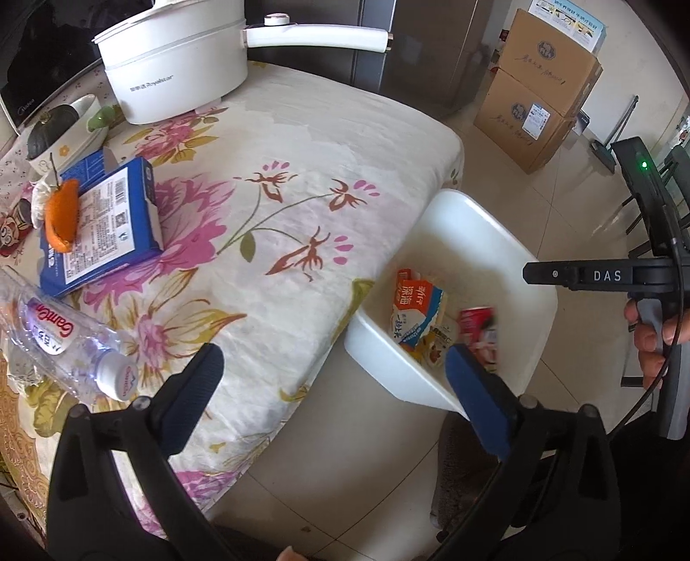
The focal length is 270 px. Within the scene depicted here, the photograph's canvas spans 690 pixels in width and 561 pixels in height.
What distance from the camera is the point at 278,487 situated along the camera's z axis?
1.139 ft

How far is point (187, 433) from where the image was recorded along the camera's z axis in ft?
0.222

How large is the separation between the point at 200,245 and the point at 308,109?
0.732 ft

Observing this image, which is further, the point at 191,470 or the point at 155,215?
the point at 155,215

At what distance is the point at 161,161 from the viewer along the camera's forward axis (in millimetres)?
241

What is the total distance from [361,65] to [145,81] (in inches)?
15.45

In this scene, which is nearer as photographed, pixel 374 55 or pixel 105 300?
pixel 105 300

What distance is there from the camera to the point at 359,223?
8.34 inches

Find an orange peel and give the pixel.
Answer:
(63, 216)

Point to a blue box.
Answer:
[104,220]

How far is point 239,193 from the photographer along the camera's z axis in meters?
0.220

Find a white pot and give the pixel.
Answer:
(173, 65)

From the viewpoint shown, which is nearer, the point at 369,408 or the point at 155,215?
the point at 155,215

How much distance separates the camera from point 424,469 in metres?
0.377

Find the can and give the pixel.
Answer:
[477,332]

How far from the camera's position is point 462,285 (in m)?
0.406

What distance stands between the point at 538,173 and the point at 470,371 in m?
1.178

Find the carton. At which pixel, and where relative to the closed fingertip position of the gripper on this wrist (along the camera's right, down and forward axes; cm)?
(416,311), offset (13.5, 2.9, 28.2)

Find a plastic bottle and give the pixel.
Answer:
(65, 341)

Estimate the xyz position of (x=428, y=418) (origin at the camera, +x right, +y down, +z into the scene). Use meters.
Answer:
(0.178, 0.276, 0.422)

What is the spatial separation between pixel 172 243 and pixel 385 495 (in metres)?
0.519

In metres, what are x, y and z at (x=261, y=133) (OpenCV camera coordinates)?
(-0.082, -0.155, 0.263)

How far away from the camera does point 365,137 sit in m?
0.269
